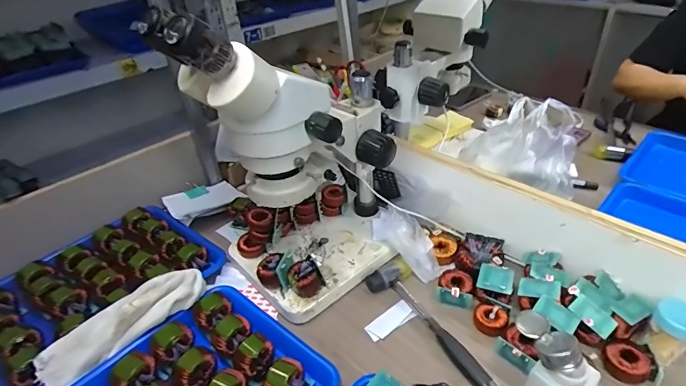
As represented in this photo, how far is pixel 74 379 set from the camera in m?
0.523

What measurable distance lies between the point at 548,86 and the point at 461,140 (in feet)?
4.955

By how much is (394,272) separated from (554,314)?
0.725ft

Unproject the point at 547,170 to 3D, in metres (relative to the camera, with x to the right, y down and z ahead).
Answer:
(0.358, -0.039, 0.698)

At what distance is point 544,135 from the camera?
0.672 metres

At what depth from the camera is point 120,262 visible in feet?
2.253

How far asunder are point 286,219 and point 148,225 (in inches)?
9.88

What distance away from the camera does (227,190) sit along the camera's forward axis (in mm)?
877

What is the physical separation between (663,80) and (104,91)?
1.610 metres

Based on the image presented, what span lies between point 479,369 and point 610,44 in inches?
70.11

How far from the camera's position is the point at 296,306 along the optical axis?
0.573 metres

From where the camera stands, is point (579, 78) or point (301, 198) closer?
point (301, 198)

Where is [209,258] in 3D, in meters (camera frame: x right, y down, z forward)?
(-0.216, 0.106, 0.679)

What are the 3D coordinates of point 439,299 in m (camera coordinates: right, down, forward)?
(0.141, 0.155, 0.591)

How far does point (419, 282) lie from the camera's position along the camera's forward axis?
62.9 centimetres

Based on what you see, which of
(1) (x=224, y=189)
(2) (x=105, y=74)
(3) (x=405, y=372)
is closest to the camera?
(3) (x=405, y=372)

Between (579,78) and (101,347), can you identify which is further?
(579,78)

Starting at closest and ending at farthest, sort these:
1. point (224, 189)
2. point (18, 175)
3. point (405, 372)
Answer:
point (405, 372), point (224, 189), point (18, 175)

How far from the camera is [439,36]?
82.0cm

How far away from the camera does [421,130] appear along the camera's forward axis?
3.044 feet

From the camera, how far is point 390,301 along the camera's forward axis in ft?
1.994

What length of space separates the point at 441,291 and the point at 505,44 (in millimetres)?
1951
